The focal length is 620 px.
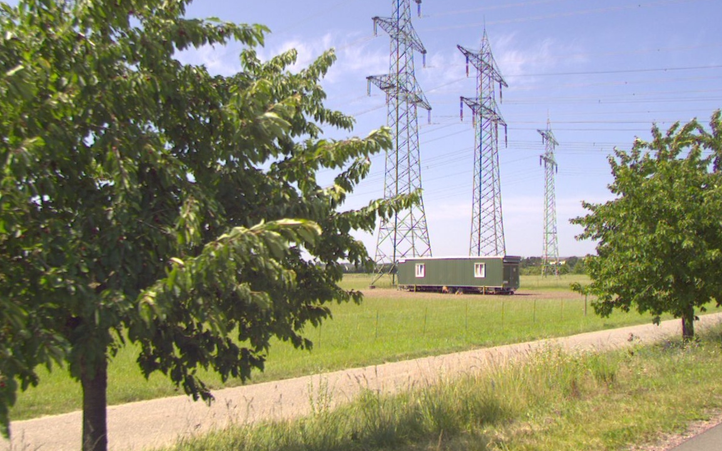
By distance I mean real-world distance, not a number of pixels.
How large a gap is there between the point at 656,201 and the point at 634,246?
1.16 metres

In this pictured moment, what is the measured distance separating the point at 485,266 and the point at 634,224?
1709 inches

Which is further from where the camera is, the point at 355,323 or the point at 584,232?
the point at 355,323

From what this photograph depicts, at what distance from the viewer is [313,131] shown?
595 centimetres

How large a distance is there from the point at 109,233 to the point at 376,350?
14.6m

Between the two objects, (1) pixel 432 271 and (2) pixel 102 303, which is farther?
(1) pixel 432 271

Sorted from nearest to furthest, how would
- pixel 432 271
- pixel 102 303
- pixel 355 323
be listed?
pixel 102 303, pixel 355 323, pixel 432 271

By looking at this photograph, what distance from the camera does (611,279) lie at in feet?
49.3

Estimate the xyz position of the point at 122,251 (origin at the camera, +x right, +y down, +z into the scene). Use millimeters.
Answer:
(-1588, 164, 3972)

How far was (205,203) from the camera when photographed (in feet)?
13.9

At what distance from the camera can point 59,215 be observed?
4.20 meters

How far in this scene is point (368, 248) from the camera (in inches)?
253

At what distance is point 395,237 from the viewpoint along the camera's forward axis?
7998 cm

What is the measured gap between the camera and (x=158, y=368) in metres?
14.2

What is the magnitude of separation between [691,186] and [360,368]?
8.54 metres

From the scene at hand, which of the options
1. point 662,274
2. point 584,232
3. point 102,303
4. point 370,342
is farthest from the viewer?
point 370,342

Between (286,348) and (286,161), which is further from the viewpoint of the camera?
(286,348)

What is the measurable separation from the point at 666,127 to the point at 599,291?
519cm

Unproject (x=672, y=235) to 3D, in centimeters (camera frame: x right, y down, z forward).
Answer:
(643, 23, 1399)

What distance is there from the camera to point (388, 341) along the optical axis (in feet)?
66.7

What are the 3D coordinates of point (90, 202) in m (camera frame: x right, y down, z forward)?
(-2.06, -0.17, 4.53)

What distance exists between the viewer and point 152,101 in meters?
4.44

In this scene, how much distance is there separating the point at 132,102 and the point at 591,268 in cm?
1435
